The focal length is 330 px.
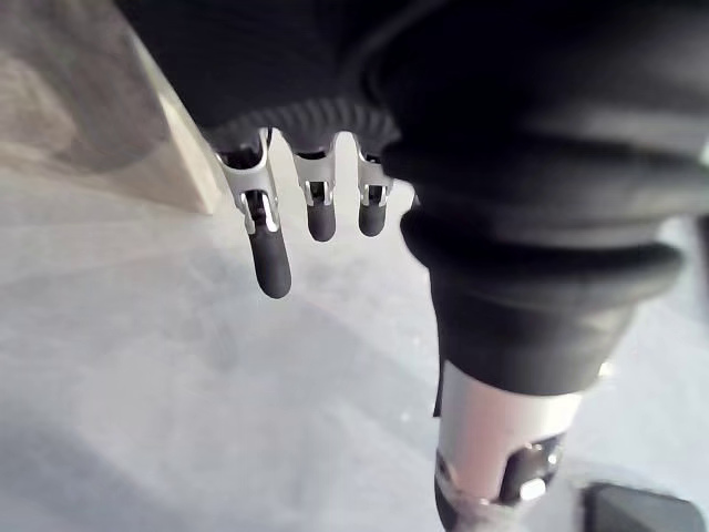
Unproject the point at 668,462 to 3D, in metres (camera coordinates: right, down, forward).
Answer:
(0.138, 0.083, 0.152)

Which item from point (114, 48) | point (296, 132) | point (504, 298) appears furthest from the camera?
point (114, 48)

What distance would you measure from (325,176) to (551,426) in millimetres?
113

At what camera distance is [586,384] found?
0.065 m

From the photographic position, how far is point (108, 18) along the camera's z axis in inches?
4.17

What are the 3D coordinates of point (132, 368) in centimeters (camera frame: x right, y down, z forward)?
(-10.0, 3.9, 14.6)

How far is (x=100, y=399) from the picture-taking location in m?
0.141

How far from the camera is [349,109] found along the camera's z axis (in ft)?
0.241

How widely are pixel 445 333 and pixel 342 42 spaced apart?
5.9 cm

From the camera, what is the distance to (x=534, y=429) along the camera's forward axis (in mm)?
66

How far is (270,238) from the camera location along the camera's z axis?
0.419ft

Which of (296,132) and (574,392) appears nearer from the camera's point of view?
(574,392)

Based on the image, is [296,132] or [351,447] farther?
[351,447]

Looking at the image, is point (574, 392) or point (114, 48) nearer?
point (574, 392)

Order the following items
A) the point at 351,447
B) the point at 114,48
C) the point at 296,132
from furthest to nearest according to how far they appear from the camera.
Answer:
the point at 351,447, the point at 114,48, the point at 296,132

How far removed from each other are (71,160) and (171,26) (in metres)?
0.143

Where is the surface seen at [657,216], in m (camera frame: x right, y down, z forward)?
(0.048, -0.010, 0.055)

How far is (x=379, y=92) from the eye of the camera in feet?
0.216

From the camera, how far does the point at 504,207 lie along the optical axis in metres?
0.054

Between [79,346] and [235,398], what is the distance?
70 mm

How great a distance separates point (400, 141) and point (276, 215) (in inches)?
2.91

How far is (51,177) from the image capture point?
0.169 metres

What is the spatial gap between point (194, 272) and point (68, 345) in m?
0.058
